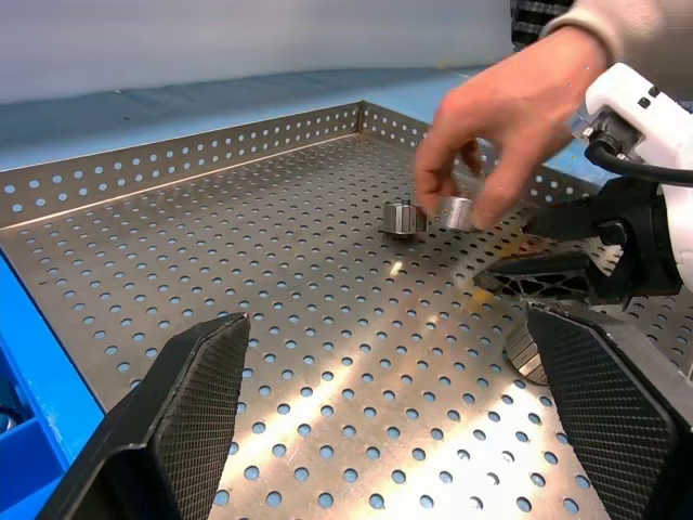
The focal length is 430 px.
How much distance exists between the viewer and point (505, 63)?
267 millimetres

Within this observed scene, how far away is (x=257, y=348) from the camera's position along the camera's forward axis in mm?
237

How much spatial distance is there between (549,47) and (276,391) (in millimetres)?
252

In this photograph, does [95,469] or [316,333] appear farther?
[316,333]

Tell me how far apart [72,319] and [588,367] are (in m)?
0.26

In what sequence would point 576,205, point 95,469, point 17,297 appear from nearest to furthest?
point 95,469 < point 17,297 < point 576,205

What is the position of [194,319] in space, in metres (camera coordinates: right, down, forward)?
(-0.090, 0.033, 0.250)

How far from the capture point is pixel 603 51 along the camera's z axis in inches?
9.60

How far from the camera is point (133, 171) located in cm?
34.8

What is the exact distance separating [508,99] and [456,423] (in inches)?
7.24

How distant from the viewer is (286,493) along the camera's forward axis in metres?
0.18

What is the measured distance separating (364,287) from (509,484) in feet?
0.47

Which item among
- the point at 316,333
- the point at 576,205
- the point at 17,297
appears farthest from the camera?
the point at 576,205

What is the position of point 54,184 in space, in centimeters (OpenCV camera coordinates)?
(-21.4, -5.8, 30.9)

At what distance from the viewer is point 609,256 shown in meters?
0.34

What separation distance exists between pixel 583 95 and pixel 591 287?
0.11 m

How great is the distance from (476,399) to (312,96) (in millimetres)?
515

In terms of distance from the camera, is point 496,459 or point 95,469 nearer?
point 95,469

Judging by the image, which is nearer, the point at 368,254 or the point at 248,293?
the point at 248,293

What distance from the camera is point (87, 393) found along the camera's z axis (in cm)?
13.8

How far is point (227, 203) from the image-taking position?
357 millimetres

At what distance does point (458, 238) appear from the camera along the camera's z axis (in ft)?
1.16

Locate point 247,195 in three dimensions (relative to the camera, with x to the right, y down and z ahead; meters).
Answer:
(-0.087, -0.059, 0.371)
